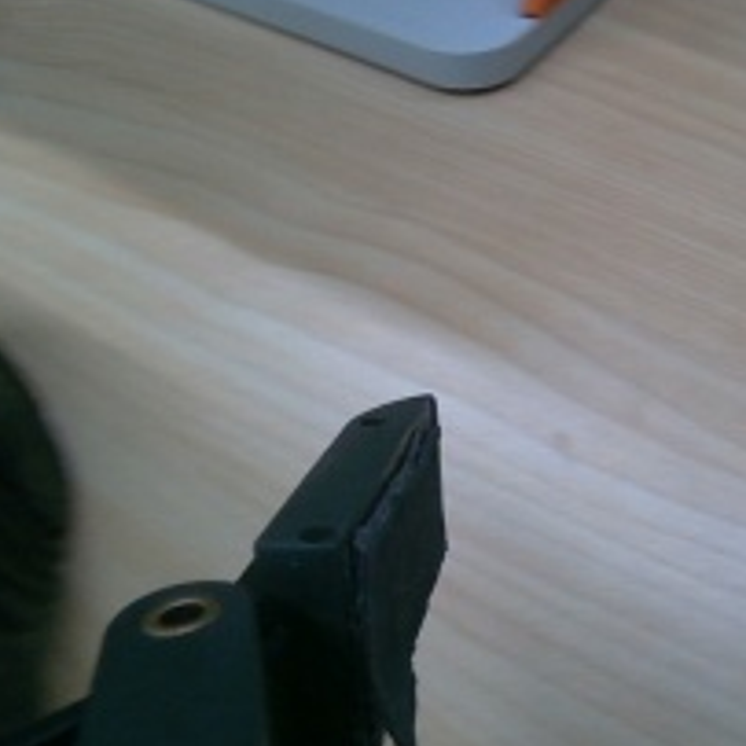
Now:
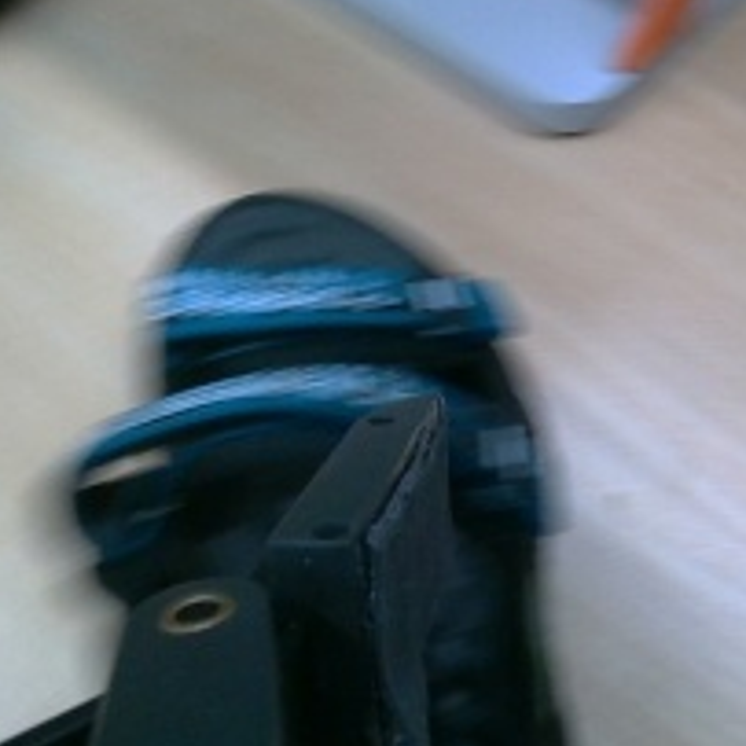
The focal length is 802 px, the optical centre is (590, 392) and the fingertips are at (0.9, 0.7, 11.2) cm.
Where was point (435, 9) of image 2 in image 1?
out of view
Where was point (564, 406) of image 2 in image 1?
[498, 349]
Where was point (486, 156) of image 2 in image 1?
[396, 122]
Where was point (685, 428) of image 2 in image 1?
[635, 354]
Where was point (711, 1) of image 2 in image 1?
out of view
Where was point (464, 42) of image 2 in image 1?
[363, 14]
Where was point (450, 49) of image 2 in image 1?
[349, 23]
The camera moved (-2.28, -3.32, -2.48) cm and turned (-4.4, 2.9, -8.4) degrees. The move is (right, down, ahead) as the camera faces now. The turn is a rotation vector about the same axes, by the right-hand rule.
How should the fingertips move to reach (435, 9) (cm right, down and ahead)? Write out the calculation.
Match in image 1: out of view, so can't triangulate
Depth by eye ≈ 27.5 cm
Right of the camera ≈ -5.3 cm
Down from the camera ≈ -13.3 cm
From the fingertips = (right, down, depth) - fingertips = (-5.3, -13.3, 27.5) - (0.9, 0.7, 11.2) = (-6.2, -14.0, 16.3) cm
If I closed now, would that point be between the fingertips? no
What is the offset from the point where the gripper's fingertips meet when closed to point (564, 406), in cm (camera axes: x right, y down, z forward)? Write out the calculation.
Match in image 1: (498, 349)
Lens distortion: small
Without the rotation = (498, 349) rotated by (4.4, -2.9, 8.4) degrees = (468, 270)
Parallax in y = 270 - 406 = -136 px
Pixels from centre = 270 - 392 = -122 px
Depth = (focal length * move down - pixels from centre * move ahead) / parallax = (802 * (-3.32) - (-122) * (-2.48)) / (-136) = (-2662.64 - 302.56) / (-136) = -2965.2 / (-136) = 21.8 cm
Right of the camera = (x - centre x) * depth / focal length = (564 - 590) * 21.8 / 802 = -0.7 cm
Down from the camera = (y - centre y) * depth / focal length = (406 - 392) * 21.8 / 802 = 0.4 cm
From the fingertips = (right, down, depth) - fingertips = (-0.7, 0.4, 21.8) - (0.9, 0.7, 11.2) = (-1.6, -0.3, 10.6) cm
If I closed now, would that point be between the fingertips? no
